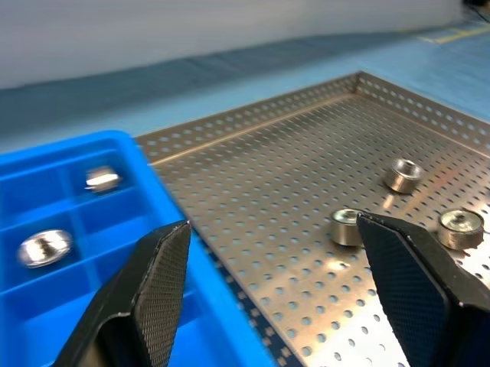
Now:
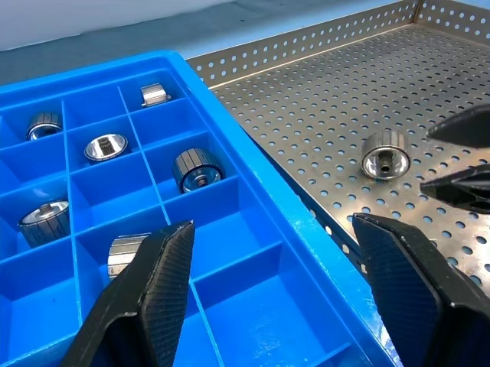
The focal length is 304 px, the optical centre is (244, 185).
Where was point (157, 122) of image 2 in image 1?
[104, 214]
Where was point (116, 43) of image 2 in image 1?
[62, 100]
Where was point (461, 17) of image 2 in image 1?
[392, 95]
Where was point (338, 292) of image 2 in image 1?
out of view
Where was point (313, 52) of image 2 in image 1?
[264, 122]
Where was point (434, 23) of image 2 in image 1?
[371, 96]
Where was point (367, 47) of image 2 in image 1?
[314, 117]
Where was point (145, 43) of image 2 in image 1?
[95, 102]
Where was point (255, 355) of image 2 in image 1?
out of view
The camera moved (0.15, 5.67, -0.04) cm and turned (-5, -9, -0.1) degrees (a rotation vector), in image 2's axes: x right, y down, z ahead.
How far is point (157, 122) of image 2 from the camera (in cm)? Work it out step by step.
In image 1: (104, 214)
Lens distortion: small
With the camera's turn undone = (104, 214) rotated by (5, 9, 0.1) degrees = (159, 186)
Parallax in y = 186 - 122 = 64 px
Pixels from centre = 186 - 185 = 1 px
Depth = (focal length · move down - pixels from centre · move ahead) / parallax = (304 · 5.67 - 1 · (-0.04)) / 64 = (1723.68 - (-0.04)) / 64 = 1723.72 / 64 = 26.9 cm
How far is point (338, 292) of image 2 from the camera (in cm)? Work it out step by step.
In image 1: out of view, so can't triangulate
Depth by eye ≈ 12.0 cm
